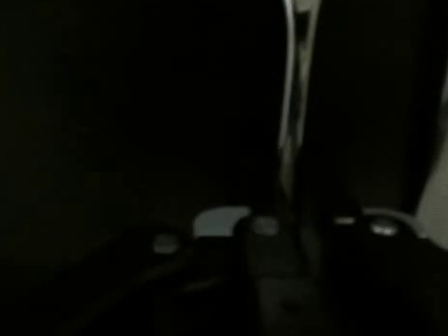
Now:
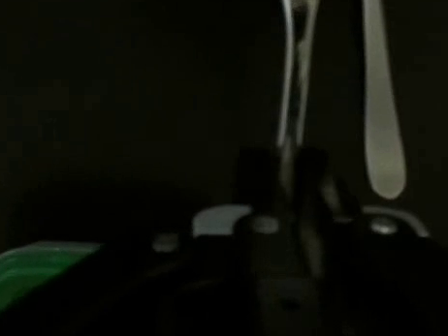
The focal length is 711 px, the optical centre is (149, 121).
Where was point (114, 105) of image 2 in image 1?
[37, 164]
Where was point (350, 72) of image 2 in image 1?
[399, 182]
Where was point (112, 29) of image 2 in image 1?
[56, 47]
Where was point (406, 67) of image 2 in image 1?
out of view
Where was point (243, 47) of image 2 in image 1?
[252, 116]
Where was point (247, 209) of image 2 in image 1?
on the gripper
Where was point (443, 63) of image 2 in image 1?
out of view
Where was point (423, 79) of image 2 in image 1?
out of view
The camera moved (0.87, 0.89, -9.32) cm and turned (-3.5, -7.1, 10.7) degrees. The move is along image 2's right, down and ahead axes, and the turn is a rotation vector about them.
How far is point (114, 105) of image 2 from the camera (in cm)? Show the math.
In image 1: (37, 164)
Lens distortion: small
Without the rotation = (37, 164) rotated by (3.5, 7.1, -10.7) degrees = (131, 132)
Disparity in y = 132 - 105 = 27 px
Pixels from centre = 132 - 121 = 11 px
Depth = (focal length × move down - pixels from centre × move ahead) / disparity = (711 × 0.89 - 11 × (-9.32)) / 27 = (632.79 - (-102.52)) / 27 = 735.31 / 27 = 27.2 cm
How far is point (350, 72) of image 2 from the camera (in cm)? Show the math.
In image 1: (399, 182)
Lens distortion: small
Without the rotation = (399, 182) rotated by (3.5, 7.1, -10.7) degrees = (506, 82)
Disparity in x = 506 - 350 = 156 px
Pixels from centre = 506 - 149 = 357 px
Depth = (focal length × move right - pixels from centre × move ahead) / disparity = (711 × 0.87 - 357 × (-9.32)) / 156 = (618.57 - (-3327.24)) / 156 = 3945.81 / 156 = 25.3 cm
